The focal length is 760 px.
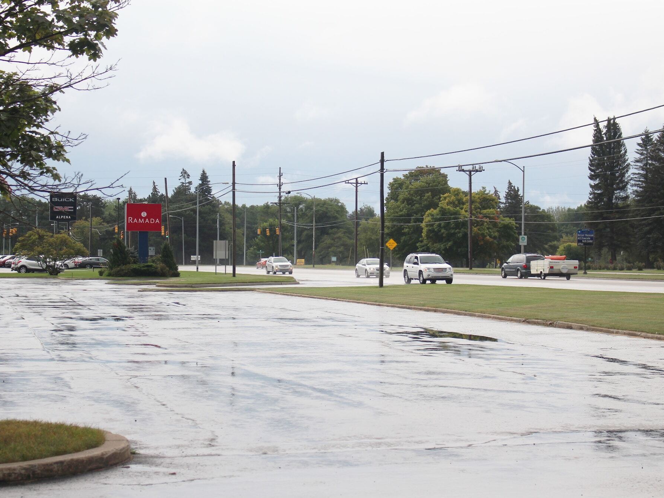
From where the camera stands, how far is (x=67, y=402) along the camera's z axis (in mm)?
9380

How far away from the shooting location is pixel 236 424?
8.31 metres

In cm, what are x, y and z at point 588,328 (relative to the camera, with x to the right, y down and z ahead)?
(685, 212, 2013)

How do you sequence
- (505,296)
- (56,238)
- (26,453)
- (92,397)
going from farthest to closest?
1. (56,238)
2. (505,296)
3. (92,397)
4. (26,453)

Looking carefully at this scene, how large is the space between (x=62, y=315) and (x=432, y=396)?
57.6ft

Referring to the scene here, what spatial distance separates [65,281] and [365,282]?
75.0ft

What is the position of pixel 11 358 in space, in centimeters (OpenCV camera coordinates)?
(-577, 198, 1365)

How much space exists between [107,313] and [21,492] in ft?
66.5

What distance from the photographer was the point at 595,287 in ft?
132

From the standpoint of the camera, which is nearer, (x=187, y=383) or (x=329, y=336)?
(x=187, y=383)

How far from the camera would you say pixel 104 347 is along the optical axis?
1555 cm

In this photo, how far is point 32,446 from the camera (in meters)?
6.56

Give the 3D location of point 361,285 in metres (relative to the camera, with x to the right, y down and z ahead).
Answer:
(1.79, 2.20, 45.27)

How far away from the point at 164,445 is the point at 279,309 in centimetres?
1978

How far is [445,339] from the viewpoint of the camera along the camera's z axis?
57.8 ft

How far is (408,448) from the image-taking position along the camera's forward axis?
7.34 metres

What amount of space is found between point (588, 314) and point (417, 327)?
5845mm

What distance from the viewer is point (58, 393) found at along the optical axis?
10.1 m

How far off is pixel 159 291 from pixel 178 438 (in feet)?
116

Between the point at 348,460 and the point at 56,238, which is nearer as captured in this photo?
the point at 348,460

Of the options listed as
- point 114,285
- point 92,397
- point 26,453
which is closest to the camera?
point 26,453

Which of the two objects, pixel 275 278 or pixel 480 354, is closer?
pixel 480 354

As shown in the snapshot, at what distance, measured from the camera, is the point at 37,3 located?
7.87m
